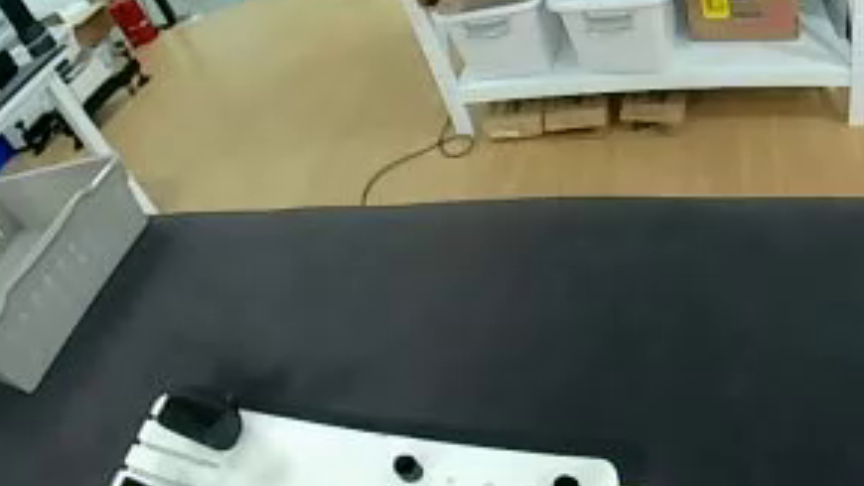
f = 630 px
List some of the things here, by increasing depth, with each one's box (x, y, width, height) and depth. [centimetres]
white metal shelf: [459, 3, 393, 101], 129.7 cm
brown cardboard box: [620, 92, 68, 36], 158.4 cm
brown cardboard box: [542, 95, 69, 39], 167.0 cm
brown cardboard box: [483, 101, 62, 39], 179.3 cm

